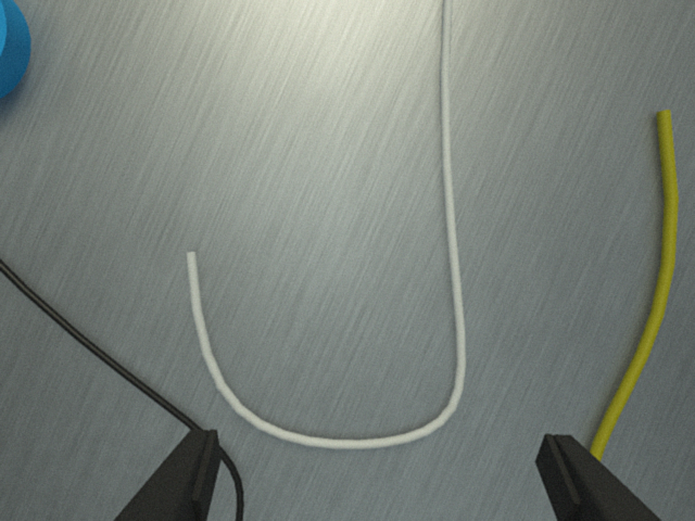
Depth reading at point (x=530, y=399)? 25.5 cm
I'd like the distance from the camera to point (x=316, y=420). 24.5 cm
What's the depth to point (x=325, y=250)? 24.1 cm
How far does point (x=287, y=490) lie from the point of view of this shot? 24.5 cm
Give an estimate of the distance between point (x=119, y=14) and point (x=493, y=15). 17.7 cm
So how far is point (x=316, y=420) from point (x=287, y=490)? 3.7 cm
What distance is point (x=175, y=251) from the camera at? 23.5 cm
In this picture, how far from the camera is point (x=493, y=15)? 24.4 cm
